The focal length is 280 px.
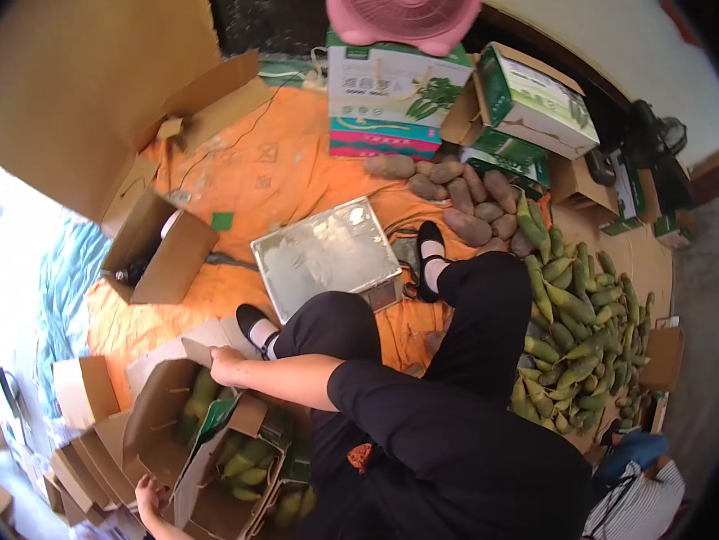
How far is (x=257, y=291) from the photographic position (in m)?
0.74

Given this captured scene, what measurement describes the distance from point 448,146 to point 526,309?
0.69m

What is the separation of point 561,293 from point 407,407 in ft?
2.70

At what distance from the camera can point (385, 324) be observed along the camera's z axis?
786 mm

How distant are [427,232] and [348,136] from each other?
0.38m

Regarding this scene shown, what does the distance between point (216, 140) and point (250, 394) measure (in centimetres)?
85.5

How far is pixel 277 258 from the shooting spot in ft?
2.21

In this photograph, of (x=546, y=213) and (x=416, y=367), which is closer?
(x=416, y=367)

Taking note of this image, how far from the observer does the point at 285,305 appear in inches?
25.79

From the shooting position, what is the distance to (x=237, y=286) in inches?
29.01

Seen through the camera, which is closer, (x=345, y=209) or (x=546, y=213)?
(x=345, y=209)

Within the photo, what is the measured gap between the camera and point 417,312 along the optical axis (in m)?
0.79

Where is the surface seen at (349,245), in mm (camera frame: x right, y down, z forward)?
(-25, -64, 708)

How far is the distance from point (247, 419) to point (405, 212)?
72.1 centimetres

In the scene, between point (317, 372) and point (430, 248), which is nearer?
point (317, 372)

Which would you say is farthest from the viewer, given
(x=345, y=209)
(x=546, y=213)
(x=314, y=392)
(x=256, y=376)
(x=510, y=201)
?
(x=546, y=213)

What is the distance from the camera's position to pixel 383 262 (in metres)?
0.71

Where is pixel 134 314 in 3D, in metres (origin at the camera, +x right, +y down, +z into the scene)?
(-0.756, 0.153, 0.691)

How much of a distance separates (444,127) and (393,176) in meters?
0.24

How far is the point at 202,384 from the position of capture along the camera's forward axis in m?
0.55

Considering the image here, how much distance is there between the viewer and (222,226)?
767 millimetres

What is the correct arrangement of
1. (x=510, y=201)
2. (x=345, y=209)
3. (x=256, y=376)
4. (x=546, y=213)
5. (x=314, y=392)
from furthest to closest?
(x=546, y=213) > (x=510, y=201) > (x=345, y=209) > (x=256, y=376) > (x=314, y=392)

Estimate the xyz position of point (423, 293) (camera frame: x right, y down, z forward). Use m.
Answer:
(0.183, 0.068, 0.776)
